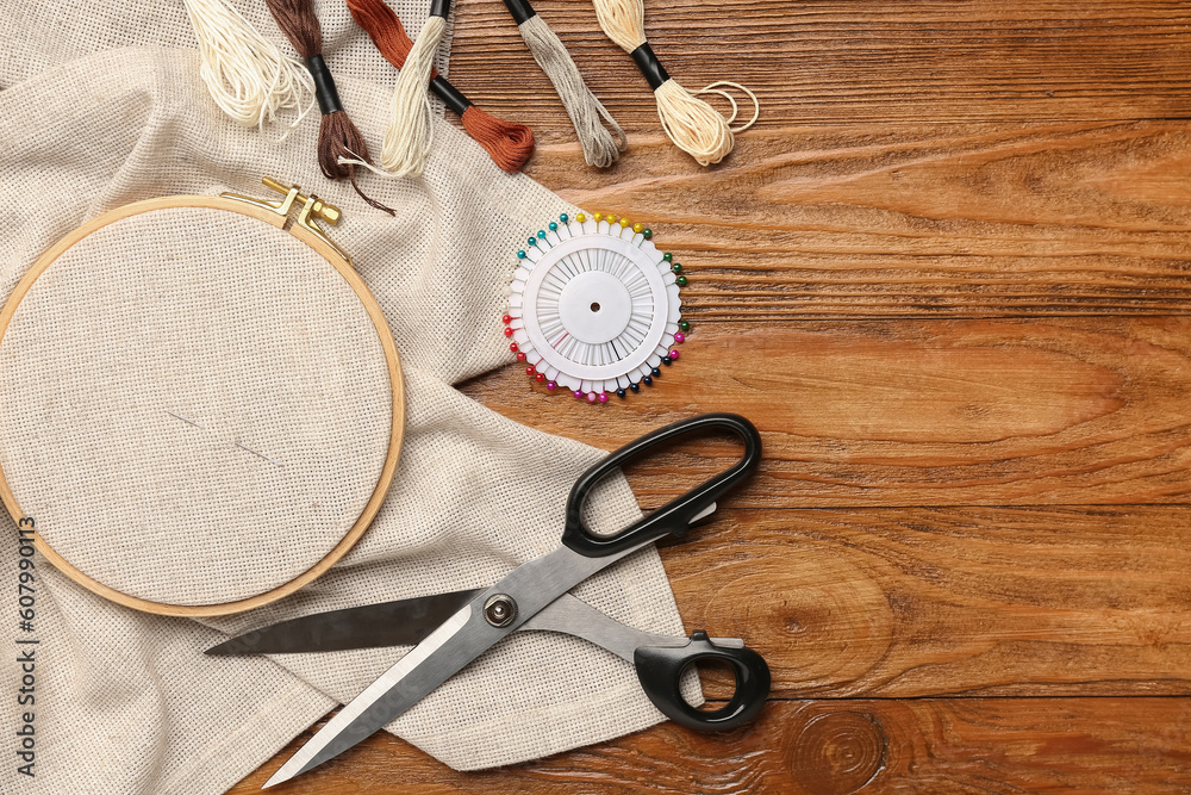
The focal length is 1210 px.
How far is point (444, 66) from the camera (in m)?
0.51
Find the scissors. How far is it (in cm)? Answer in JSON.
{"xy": [531, 609], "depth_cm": 49.6}
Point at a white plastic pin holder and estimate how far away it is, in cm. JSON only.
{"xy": [596, 308], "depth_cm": 50.4}
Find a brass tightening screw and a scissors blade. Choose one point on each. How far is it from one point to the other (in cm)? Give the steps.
Brass tightening screw: at (315, 209), depth ≈ 48.9 cm
Scissors blade: at (351, 627), depth ≈ 50.1 cm
Gap across the image ≈ 17.2 cm
Depth gap = 50.1 - 48.9 = 1.2 cm
Straight-line distance = √(gap across the image² + depth gap²) = √(17.2² + 1.2²) = 17.2 cm
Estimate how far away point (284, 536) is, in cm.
48.9
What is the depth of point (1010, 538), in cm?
52.2
